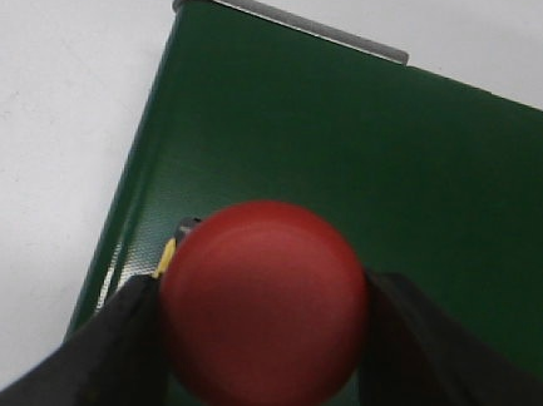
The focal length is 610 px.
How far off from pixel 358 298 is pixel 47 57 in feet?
0.65

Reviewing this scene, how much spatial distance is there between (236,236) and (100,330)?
0.096ft

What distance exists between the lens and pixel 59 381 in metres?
0.08

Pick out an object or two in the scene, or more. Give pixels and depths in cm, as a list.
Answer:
- belt (462,216): 20.3 cm
- red button (263,326): 11.0 cm

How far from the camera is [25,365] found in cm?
23.5

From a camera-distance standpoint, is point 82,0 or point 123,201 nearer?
point 123,201

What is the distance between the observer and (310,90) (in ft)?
0.66

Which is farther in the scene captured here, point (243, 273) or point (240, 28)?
point (240, 28)

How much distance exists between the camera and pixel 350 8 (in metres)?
0.29

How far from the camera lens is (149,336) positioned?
10.8cm

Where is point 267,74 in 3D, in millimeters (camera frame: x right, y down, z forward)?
(-1, -42, 199)

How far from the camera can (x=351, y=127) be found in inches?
7.91

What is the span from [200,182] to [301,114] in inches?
1.58

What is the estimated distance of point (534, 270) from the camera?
0.669 ft

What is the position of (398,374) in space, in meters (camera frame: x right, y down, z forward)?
(0.021, 0.028, 0.102)

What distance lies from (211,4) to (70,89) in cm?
8.8

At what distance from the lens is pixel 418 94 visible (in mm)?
207

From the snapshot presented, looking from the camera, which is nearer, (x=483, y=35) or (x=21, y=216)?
(x=21, y=216)
